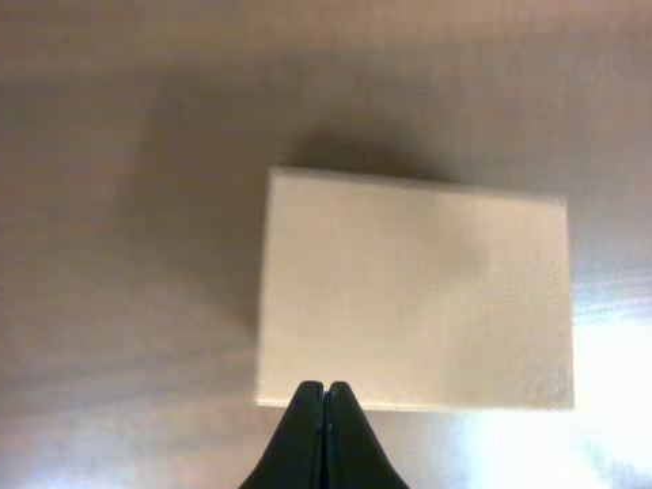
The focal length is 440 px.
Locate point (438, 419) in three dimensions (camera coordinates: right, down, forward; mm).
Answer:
(102, 159, 400)

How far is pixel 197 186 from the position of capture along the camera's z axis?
365 mm

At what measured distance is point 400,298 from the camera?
0.267 metres

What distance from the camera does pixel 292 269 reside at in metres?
0.263

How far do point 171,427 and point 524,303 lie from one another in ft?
0.980

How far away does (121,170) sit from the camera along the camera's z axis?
0.358m

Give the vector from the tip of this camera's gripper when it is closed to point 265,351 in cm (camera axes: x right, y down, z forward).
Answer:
(-3.4, 2.6, 15.4)

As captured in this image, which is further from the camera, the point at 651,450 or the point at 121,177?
the point at 651,450

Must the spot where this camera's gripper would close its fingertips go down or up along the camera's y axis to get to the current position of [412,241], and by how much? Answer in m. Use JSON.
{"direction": "up", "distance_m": 0.036}

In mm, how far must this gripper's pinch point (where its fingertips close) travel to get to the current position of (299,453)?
32

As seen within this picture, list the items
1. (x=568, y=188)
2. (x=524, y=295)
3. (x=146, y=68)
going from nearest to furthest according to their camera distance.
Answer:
(x=524, y=295) → (x=146, y=68) → (x=568, y=188)

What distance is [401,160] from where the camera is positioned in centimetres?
38.2

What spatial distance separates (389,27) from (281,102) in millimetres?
112

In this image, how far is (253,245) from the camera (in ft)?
1.222

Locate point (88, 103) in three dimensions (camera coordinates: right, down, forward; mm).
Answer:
(-189, -112, 352)

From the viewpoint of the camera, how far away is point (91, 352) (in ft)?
1.193

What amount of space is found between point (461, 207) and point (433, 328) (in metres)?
0.080

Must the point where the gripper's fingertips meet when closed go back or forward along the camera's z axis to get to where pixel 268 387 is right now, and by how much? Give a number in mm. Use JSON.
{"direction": "forward", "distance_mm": 150}

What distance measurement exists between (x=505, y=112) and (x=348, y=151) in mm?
147

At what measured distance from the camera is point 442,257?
10.91 inches

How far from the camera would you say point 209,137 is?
364 millimetres

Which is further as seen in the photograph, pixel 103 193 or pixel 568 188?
pixel 568 188

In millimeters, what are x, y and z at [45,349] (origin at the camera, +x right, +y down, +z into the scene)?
(-229, 86, 360)

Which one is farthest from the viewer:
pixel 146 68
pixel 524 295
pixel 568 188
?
pixel 568 188

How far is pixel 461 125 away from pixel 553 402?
23.6 cm

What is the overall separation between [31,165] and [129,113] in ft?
0.285

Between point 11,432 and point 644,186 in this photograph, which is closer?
point 11,432
